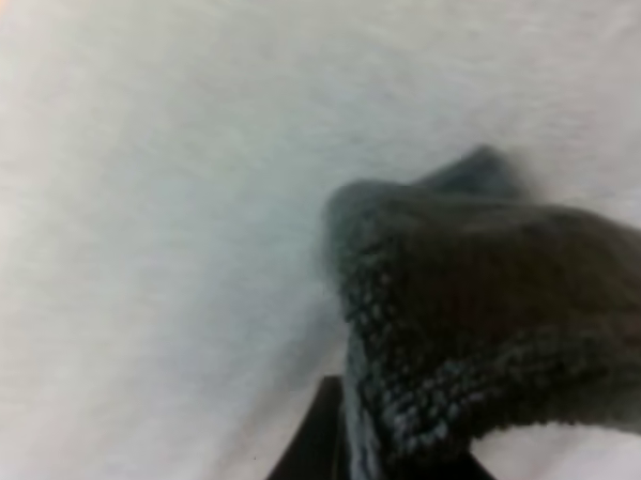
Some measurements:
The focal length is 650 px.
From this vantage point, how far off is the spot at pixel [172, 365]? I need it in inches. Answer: 16.3 inches
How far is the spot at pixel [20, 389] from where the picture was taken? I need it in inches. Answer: 18.1 inches
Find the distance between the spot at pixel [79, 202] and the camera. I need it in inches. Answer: 17.7 inches
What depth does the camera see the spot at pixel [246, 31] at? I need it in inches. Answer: 16.0 inches
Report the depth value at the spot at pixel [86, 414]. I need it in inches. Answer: 17.2 inches
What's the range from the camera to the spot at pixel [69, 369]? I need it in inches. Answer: 17.5 inches
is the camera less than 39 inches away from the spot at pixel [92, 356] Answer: Yes
